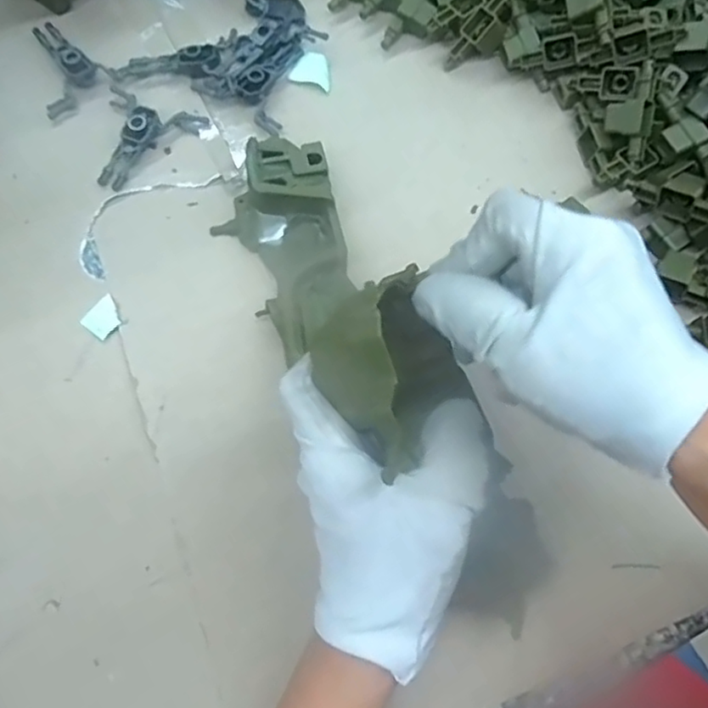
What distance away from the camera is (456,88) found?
18.45 inches

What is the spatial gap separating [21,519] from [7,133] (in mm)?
264

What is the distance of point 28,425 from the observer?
1.200ft

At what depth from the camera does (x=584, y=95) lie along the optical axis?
17.71 inches

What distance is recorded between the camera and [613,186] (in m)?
0.42

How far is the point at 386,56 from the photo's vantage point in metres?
0.47

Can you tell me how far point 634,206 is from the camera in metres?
0.42

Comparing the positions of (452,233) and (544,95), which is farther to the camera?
(544,95)

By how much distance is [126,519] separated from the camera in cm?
34.7

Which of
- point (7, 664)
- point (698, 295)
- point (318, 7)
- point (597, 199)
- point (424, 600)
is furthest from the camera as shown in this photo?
point (318, 7)

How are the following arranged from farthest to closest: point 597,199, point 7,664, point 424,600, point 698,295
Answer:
point 597,199 > point 698,295 > point 7,664 > point 424,600

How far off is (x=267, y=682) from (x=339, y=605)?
0.301ft

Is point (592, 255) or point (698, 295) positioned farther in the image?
point (698, 295)

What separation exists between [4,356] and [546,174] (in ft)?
1.21

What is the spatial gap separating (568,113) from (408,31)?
0.14 meters

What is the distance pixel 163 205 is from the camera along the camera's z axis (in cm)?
42.4

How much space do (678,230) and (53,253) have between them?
0.40 m

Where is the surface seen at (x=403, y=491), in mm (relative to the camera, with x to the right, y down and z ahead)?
(19, 53, 243)

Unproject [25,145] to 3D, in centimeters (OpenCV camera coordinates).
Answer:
(-22.5, -14.3, 43.6)

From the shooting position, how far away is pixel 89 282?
0.40 meters

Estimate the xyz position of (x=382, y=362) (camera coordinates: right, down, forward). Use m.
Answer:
(0.011, 0.003, 0.237)

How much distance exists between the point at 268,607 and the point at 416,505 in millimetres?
131

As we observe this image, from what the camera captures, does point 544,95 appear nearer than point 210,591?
No
